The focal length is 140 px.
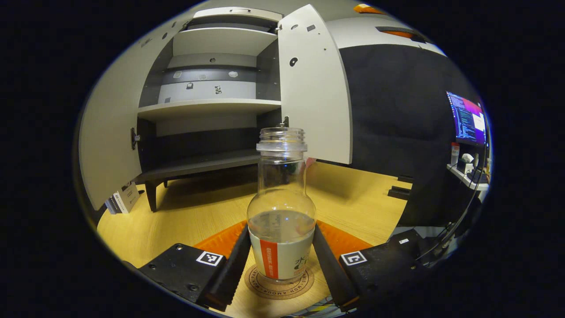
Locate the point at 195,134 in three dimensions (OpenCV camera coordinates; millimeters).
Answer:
(-350, -124, 492)

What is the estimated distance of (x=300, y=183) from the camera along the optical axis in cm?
10.8

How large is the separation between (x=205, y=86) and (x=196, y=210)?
57.1 centimetres

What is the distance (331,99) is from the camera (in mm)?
270

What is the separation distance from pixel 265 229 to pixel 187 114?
487mm

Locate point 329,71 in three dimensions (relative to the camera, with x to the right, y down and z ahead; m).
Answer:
(0.112, -0.236, 0.250)

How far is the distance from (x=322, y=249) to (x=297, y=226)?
3.2 cm

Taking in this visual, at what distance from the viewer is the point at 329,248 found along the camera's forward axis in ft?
0.274

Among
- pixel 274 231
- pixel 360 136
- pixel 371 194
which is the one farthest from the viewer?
pixel 360 136

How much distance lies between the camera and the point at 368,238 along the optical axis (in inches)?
7.49

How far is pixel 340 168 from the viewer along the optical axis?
25.08 inches

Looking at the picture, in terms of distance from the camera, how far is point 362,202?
32.1 cm

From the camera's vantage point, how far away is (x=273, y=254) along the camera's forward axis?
0.094 metres

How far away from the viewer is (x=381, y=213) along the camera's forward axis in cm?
25.7

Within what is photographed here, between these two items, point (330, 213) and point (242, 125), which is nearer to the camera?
point (330, 213)

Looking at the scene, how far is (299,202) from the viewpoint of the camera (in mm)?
104

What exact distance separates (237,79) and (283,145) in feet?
2.204

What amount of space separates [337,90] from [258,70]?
52.8 centimetres

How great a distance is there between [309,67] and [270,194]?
38.0 cm

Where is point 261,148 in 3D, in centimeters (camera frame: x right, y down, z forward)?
(-1.4, -1.0, 10.1)

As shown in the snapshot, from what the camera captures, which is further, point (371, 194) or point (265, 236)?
point (371, 194)

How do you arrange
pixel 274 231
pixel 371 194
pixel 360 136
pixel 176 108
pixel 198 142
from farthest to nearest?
pixel 360 136, pixel 198 142, pixel 371 194, pixel 176 108, pixel 274 231

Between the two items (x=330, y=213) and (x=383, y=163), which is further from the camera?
(x=383, y=163)
